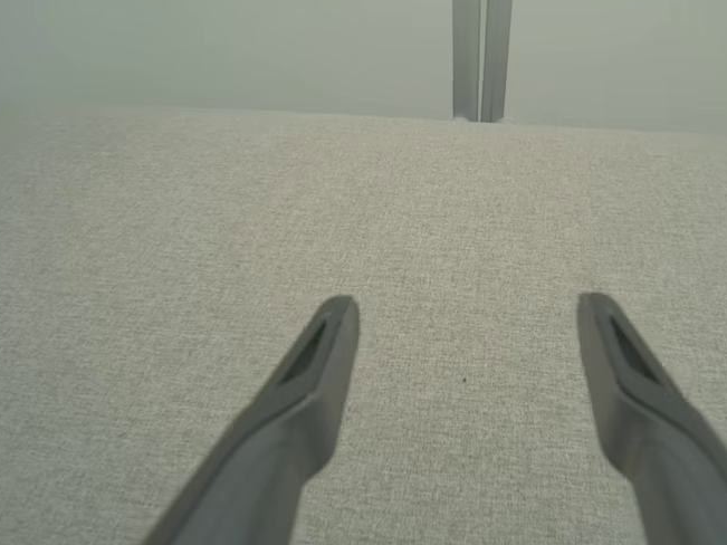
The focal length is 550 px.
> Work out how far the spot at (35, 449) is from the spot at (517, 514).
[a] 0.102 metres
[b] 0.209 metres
b
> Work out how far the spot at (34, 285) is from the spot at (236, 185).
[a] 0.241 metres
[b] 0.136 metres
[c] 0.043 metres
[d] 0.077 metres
b
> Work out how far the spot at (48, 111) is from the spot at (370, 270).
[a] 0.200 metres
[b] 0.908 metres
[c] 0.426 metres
c
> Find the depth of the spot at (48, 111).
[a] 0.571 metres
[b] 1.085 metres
a
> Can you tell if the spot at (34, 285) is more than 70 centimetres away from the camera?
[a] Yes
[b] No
b
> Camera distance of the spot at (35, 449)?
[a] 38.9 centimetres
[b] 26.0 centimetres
b
